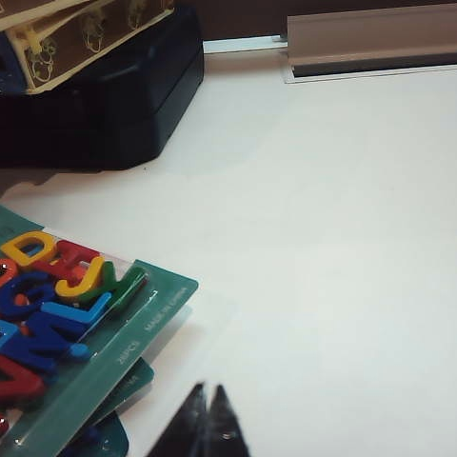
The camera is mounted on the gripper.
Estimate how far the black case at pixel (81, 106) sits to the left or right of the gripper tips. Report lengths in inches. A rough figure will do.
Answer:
Left: 5in
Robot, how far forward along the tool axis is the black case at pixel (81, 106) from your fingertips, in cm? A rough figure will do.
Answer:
31cm
